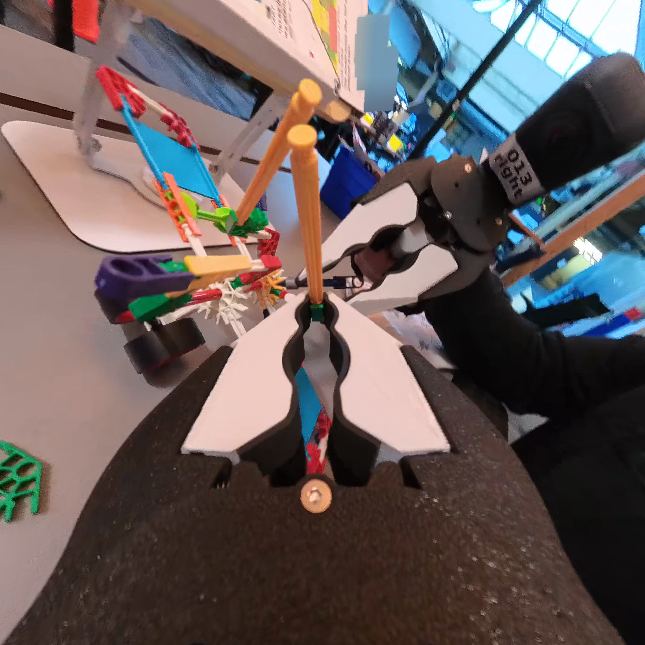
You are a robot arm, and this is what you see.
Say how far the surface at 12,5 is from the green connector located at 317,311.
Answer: ~337.5 centimetres
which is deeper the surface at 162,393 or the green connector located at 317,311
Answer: the surface at 162,393
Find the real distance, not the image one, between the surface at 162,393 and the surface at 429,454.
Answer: ~17.7 centimetres
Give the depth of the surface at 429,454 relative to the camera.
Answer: ~6.2 centimetres
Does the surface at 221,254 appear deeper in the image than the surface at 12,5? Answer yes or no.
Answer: no
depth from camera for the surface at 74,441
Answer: ~14.2 centimetres
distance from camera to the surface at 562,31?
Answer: ~417.6 centimetres
